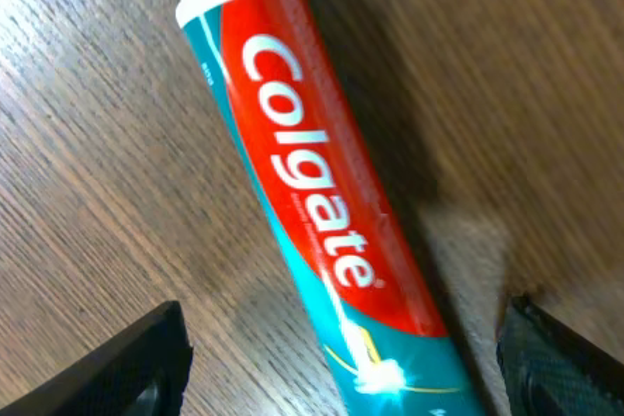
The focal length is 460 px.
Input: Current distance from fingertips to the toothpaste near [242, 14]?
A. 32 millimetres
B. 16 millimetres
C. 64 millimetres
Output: C. 64 millimetres
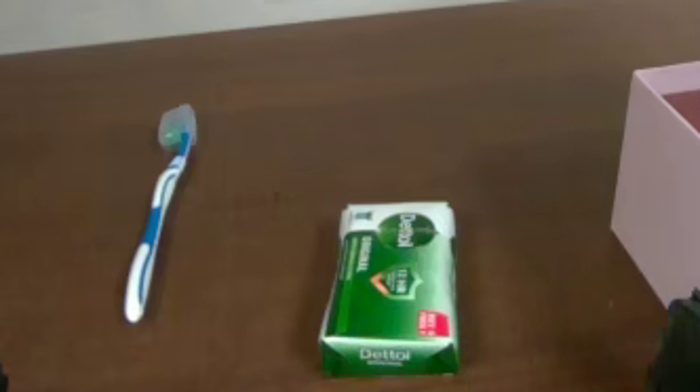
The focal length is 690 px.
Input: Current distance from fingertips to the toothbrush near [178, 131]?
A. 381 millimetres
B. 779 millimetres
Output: A. 381 millimetres
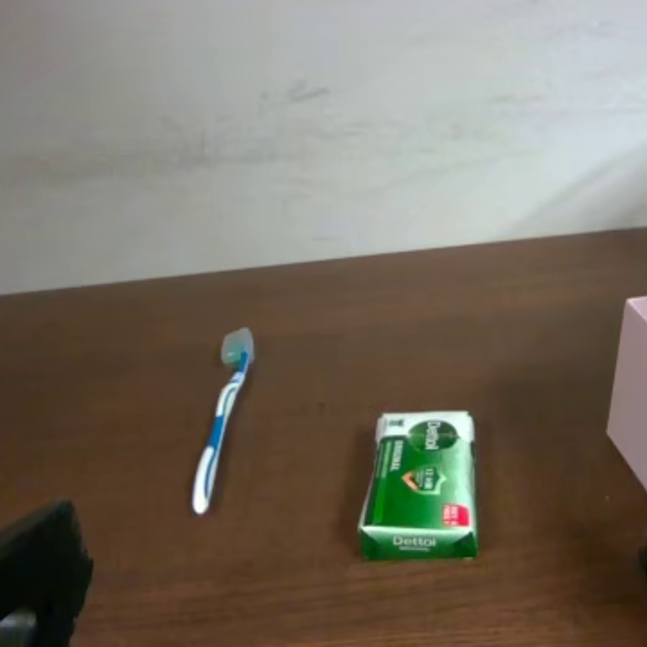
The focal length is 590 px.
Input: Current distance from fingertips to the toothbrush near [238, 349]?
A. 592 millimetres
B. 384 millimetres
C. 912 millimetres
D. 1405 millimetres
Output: B. 384 millimetres
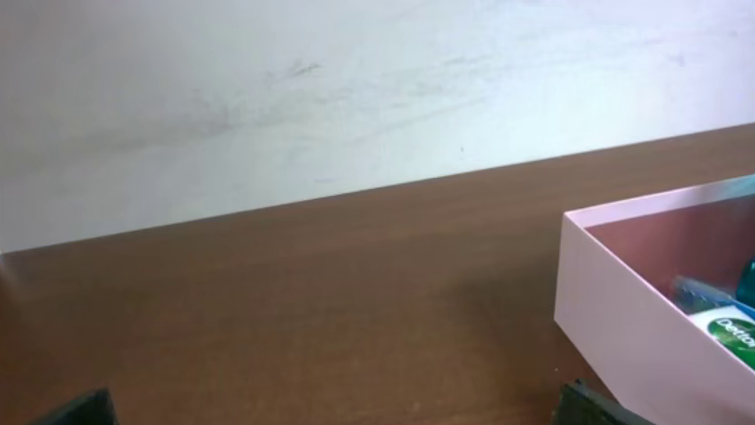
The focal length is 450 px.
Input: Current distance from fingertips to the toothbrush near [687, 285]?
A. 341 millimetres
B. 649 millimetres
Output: A. 341 millimetres
